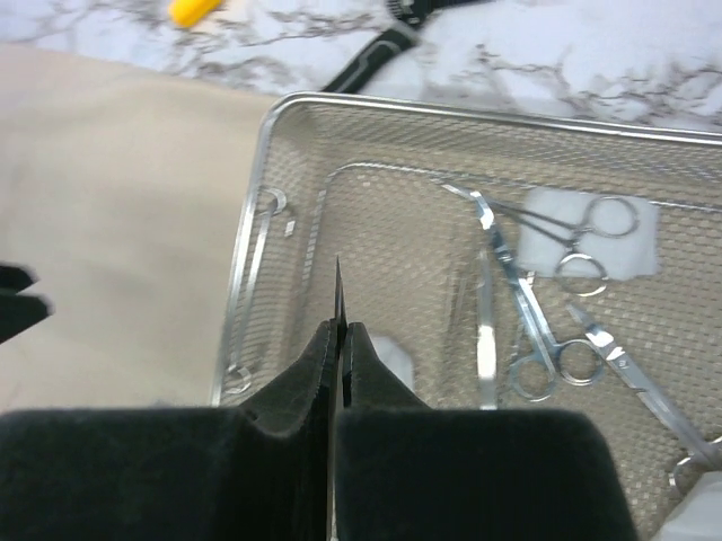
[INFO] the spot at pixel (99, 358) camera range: 37 cm
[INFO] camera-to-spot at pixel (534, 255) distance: 27 cm
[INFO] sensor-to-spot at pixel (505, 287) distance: 28 cm
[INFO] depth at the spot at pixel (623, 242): 26 cm
